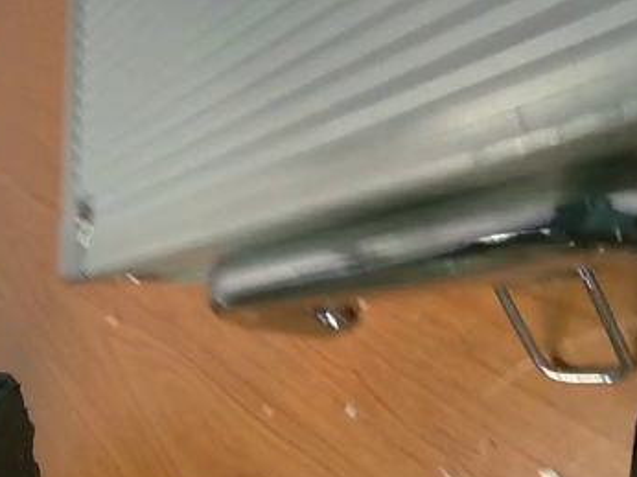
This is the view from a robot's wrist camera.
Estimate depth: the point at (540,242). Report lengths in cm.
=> 8.0cm
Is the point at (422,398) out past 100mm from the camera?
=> yep
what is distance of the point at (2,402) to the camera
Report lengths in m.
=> 0.089m
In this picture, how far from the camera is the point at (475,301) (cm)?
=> 15.6cm
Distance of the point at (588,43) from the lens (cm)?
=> 6.8cm
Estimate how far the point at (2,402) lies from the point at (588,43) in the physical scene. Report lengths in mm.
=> 78mm
